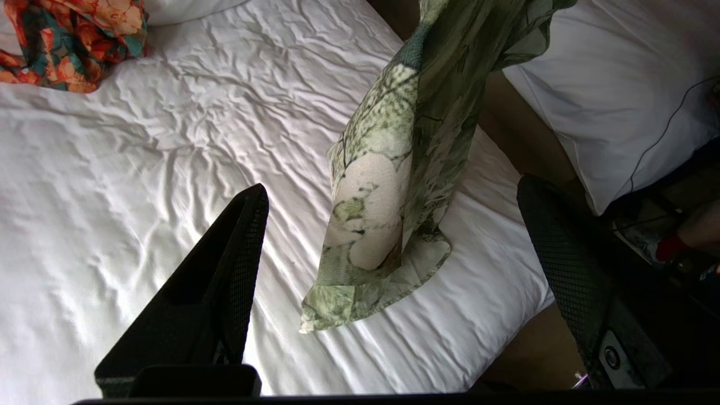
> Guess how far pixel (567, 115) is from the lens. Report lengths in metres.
1.284 metres
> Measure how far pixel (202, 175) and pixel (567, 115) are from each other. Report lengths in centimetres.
122.3 centimetres
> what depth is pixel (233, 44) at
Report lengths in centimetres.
89.5 centimetres
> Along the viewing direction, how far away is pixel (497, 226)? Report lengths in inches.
30.8 inches
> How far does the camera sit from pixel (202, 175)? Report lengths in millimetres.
728 millimetres
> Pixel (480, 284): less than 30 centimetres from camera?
No
